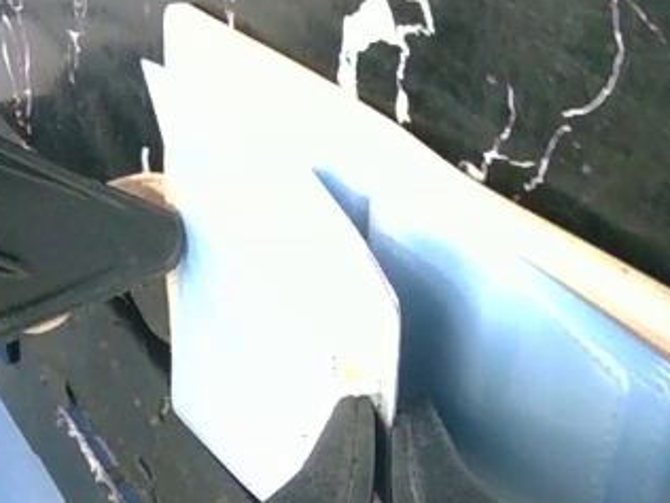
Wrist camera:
What depth would a depth sensor at the camera report for the spot at (26, 66)? A rough figure will do. About 29 cm.
What depth would a depth sensor at the camera report for the spot at (656, 183)? A rough figure will do. About 11 cm.
What depth would a depth sensor at the camera report for the spot at (149, 474)? A rough figure will do. About 30 cm.
What depth would a depth sensor at the camera report for the spot at (204, 9)? A rough figure will do. About 19 cm.
